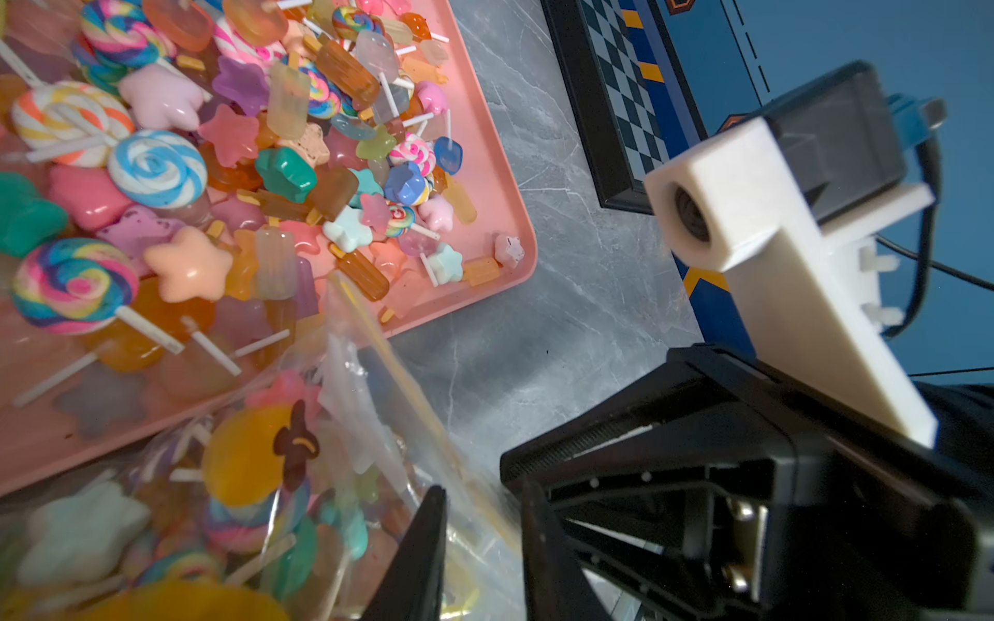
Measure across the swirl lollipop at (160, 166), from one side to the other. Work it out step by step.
Real size ≈ 2.7 cm
Edges: (142, 204), (176, 135)
Apparent size = √((176 - 142)² + (204 - 135)²) = 77 px
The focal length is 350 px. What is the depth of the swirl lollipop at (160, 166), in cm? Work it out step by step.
Depth = focal length · real size / apparent size = 350 · 2.7 / 77 = 12.3 cm
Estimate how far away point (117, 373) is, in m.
0.115
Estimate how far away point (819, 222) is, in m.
0.088
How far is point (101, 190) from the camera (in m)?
0.116
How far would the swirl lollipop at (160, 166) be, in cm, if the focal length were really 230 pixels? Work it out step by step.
Depth = focal length · real size / apparent size = 230 · 2.7 / 77 = 8.1 cm
